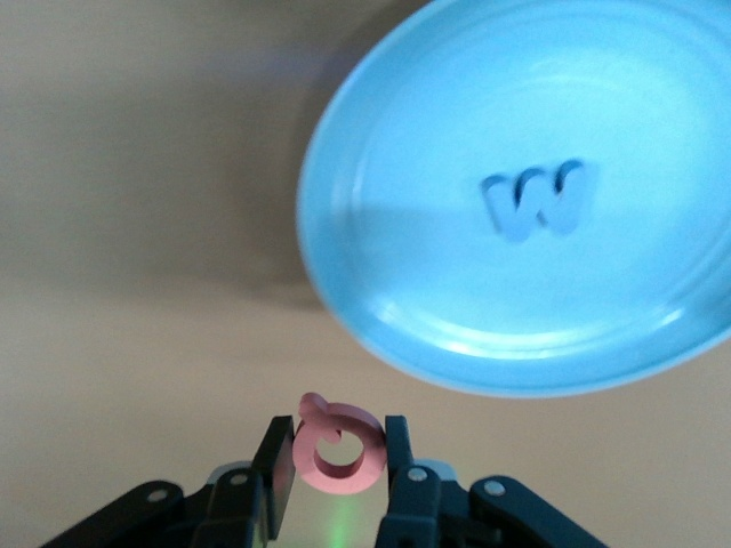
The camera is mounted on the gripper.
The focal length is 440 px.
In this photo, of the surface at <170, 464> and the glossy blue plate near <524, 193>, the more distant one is the surface at <170, 464>.
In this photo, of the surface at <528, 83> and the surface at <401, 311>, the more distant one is the surface at <401, 311>.
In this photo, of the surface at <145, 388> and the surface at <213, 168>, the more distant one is the surface at <145, 388>.
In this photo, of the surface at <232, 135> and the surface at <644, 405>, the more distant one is the surface at <644, 405>.
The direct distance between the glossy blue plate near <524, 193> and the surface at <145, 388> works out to 293 millimetres.
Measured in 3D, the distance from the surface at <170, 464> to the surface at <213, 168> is 320 millimetres.
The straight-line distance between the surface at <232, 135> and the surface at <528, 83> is 119 millimetres.
